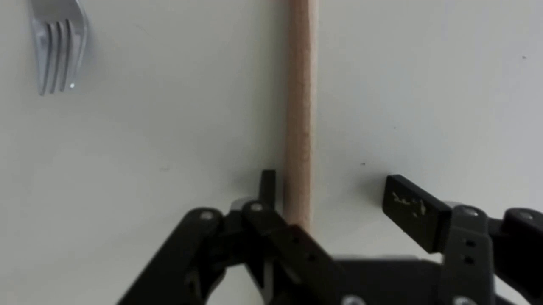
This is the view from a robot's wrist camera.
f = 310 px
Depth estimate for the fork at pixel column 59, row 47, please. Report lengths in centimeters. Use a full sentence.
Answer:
The fork at pixel column 59, row 47 lies at roughly 15.6 cm from the camera.
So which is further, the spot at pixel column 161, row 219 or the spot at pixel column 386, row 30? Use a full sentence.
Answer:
Comparing the spot at pixel column 161, row 219 with the spot at pixel column 386, row 30, the object at greater depth is the spot at pixel column 161, row 219.
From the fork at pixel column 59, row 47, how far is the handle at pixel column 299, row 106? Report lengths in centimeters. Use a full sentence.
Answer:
The Euclidean distance from the fork at pixel column 59, row 47 to the handle at pixel column 299, row 106 measures 12.4 cm.
